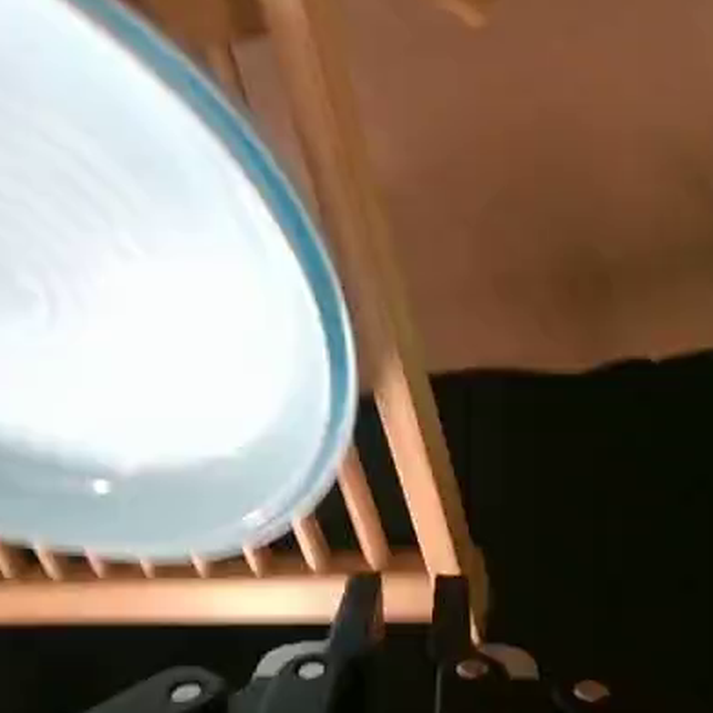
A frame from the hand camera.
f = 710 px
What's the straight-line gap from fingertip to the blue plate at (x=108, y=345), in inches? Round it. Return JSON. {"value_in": 5}
